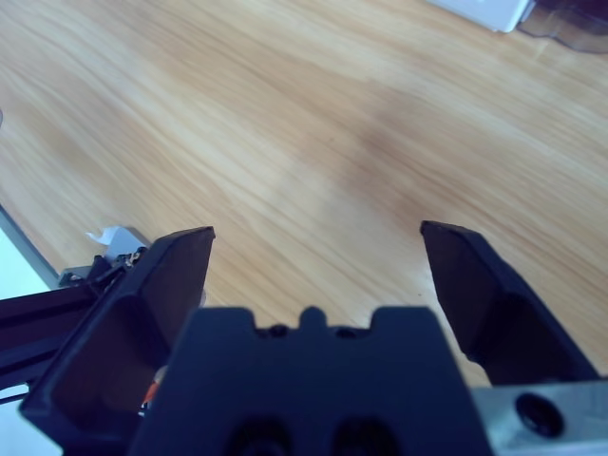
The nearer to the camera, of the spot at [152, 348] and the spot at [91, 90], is the spot at [152, 348].
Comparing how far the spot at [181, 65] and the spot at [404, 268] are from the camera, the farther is the spot at [181, 65].
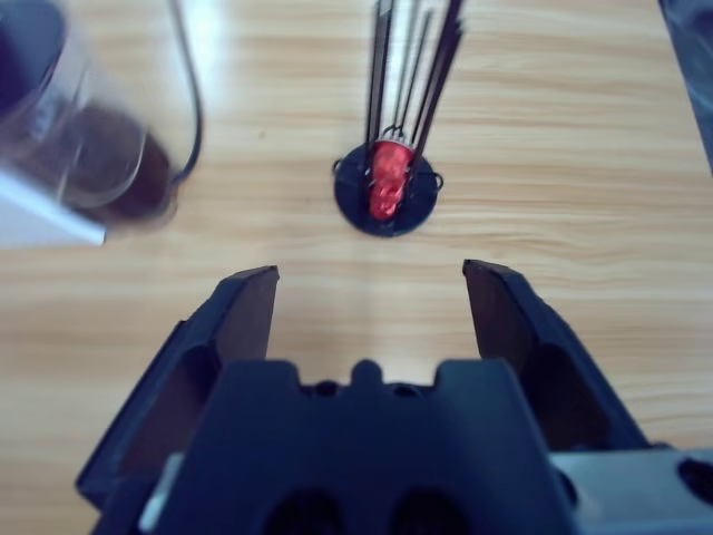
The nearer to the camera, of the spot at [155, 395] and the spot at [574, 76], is the spot at [155, 395].
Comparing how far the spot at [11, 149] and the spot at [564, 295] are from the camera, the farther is the spot at [564, 295].
